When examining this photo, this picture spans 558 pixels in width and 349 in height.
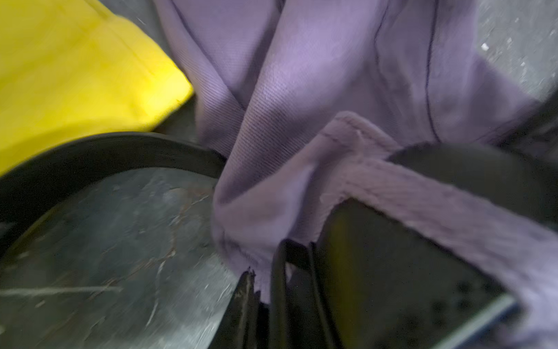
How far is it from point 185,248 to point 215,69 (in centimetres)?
10.2

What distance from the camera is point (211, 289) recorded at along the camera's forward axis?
0.143m

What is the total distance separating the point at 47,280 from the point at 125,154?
73 millimetres

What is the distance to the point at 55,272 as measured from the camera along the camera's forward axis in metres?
0.124

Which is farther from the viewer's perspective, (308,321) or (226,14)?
(226,14)

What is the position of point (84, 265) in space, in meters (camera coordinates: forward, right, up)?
(0.127, -0.107, -0.046)

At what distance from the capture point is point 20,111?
11.5 cm

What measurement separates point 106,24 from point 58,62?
32 millimetres

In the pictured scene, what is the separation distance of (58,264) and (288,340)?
0.136 m

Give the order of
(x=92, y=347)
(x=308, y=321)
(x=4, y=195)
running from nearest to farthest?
(x=308, y=321)
(x=4, y=195)
(x=92, y=347)

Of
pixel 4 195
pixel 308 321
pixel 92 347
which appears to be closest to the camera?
pixel 308 321

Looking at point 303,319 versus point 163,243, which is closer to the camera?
point 303,319

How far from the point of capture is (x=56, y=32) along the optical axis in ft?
0.396

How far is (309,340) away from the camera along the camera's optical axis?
6.2 centimetres

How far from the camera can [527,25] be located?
23.0 cm

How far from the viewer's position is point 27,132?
116mm

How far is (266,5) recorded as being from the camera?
139 mm

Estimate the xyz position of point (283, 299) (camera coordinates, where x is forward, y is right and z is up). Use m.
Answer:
(0.074, 0.001, -0.036)

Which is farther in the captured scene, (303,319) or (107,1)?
(107,1)

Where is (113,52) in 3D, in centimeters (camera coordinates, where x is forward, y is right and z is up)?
(12.4, -9.4, 6.4)

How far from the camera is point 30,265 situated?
0.121 metres

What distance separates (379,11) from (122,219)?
0.197 metres
